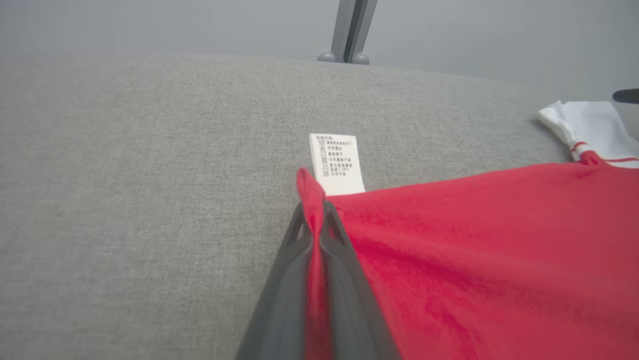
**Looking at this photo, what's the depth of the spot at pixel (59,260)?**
~0.100 metres.

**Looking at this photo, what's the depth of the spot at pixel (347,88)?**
~0.218 metres.

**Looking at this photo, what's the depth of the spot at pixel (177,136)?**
~0.152 metres.

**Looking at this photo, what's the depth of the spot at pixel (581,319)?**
~0.103 metres.

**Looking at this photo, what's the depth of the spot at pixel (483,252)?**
~0.118 metres.

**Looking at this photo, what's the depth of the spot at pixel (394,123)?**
~0.189 metres.

